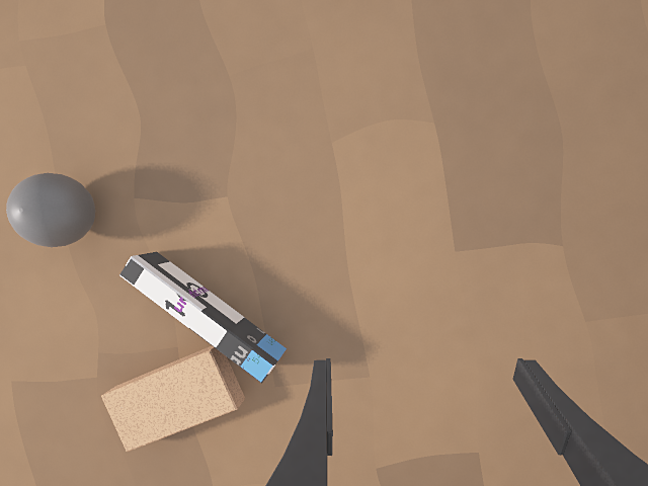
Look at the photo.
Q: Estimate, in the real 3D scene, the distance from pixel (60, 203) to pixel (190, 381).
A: 11.4 cm.
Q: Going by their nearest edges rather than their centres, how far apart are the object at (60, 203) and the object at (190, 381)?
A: 8.4 cm.
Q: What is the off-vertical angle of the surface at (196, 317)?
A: 90°.
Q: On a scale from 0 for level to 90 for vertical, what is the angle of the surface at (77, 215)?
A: 74°.
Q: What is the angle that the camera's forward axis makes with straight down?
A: 9°.
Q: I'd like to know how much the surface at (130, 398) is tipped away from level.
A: 0°.
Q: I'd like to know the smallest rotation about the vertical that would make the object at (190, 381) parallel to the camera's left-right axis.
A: 24°.
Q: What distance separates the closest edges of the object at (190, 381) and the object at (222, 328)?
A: 0.8 cm.
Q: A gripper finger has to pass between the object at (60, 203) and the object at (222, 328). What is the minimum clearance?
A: 3.3 cm.
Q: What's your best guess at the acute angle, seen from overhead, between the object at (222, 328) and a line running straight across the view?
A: 35°.
